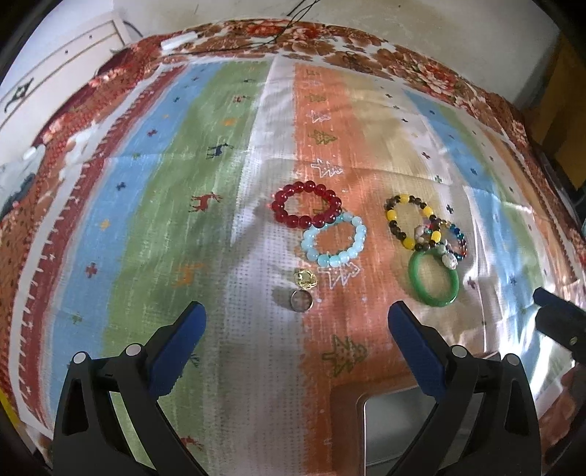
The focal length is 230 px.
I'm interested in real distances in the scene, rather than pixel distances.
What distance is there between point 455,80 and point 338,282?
3.289 ft

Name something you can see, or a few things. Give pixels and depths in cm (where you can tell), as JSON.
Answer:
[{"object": "striped cloth", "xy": [154, 205], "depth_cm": 21.7}, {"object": "green bangle", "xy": [434, 277]}, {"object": "red bead bracelet", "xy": [307, 203]}, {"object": "light blue bead bracelet", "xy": [333, 242]}, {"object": "gold ring", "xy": [306, 279]}, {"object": "metal box", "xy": [399, 428]}]

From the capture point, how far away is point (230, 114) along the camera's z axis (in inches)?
12.33

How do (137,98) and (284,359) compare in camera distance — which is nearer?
(284,359)

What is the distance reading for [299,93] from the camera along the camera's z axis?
0.372 metres

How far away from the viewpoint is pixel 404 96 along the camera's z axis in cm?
46.5

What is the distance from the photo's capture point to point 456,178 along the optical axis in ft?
1.045

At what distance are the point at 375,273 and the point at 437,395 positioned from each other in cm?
17.0

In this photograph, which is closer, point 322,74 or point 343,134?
point 343,134

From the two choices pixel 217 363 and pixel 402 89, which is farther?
pixel 402 89

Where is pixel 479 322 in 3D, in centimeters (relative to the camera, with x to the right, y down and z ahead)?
(22.8, 10.0, 19.8)

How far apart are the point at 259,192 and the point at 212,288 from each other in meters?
0.116

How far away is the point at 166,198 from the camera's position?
8.80 inches

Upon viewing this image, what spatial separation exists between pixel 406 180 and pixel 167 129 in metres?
0.374

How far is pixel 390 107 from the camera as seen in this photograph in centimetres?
40.6

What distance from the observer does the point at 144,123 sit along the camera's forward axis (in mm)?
287

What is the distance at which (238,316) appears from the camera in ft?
0.582

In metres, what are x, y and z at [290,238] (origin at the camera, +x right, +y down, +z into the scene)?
(-0.006, -0.004, 0.222)
